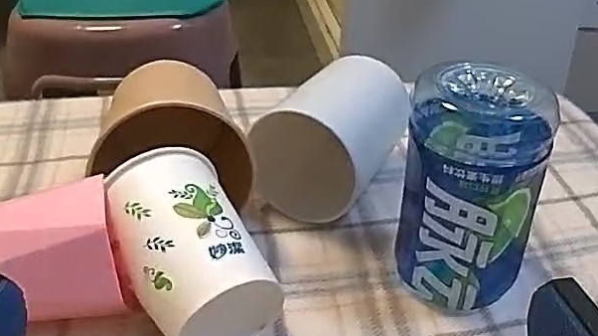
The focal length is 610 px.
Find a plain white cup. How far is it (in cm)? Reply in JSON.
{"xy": [329, 151], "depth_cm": 32.5}
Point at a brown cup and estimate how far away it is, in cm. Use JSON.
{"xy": [172, 128], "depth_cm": 30.2}
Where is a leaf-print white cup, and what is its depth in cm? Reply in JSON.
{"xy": [195, 252], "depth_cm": 24.5}
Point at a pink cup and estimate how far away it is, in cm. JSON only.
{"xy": [21, 257], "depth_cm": 24.7}
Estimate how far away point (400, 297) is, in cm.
29.8
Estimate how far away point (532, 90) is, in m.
0.274
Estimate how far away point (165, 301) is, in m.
0.240
